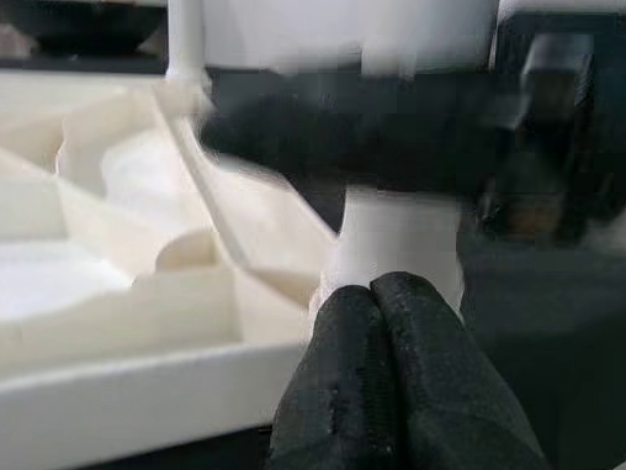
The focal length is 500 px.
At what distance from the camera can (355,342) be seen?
0.069m

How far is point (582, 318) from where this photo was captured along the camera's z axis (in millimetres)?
285

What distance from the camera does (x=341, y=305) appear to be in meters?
0.081

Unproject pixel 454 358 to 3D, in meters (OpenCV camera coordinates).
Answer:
(0.019, 0.016, 0.065)

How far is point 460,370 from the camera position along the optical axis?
6.3cm

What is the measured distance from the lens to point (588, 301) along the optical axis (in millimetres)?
302

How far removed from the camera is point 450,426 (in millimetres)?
57

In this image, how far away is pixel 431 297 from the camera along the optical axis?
0.261ft

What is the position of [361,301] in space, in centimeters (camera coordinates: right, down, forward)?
(0.8, 1.1, 8.2)

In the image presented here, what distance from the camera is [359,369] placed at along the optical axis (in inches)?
2.53

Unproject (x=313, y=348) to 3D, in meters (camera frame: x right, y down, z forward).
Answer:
(0.000, 0.017, 0.073)

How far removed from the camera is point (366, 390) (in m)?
0.062
